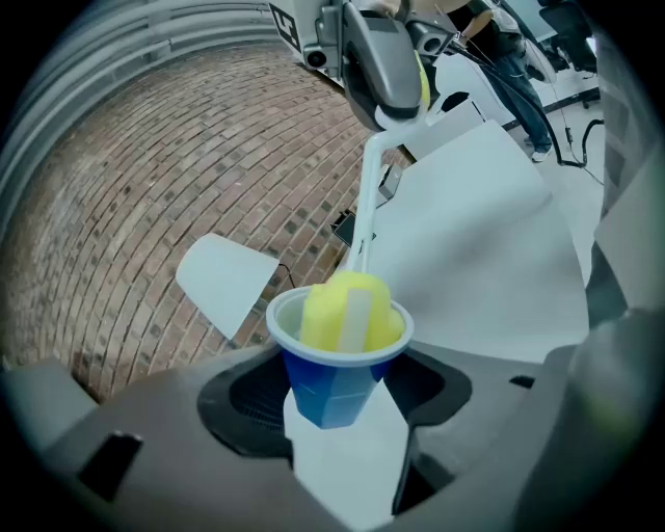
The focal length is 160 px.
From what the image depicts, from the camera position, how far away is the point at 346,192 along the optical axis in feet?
2.33

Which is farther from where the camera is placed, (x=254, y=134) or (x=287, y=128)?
(x=287, y=128)

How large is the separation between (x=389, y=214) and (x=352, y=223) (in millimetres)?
154

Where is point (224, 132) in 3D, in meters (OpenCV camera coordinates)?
(-0.448, -0.539, 0.455)

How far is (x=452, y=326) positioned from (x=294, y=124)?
968mm

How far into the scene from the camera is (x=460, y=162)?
34.2 centimetres

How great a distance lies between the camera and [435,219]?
31.2cm

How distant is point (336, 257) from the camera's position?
0.63 m

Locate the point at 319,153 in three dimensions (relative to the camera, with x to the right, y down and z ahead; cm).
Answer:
(-6.9, -53.2, 66.8)

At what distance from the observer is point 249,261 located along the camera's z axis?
0.29m

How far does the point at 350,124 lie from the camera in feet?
2.72

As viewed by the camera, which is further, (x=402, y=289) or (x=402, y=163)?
(x=402, y=163)

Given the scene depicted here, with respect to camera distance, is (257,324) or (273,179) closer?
(257,324)

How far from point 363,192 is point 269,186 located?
586 mm

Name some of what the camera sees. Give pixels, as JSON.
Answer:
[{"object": "small blue cup", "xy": [330, 383]}]

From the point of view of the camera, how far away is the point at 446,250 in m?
0.24

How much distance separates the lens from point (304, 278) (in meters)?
0.56

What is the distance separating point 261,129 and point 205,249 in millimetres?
642
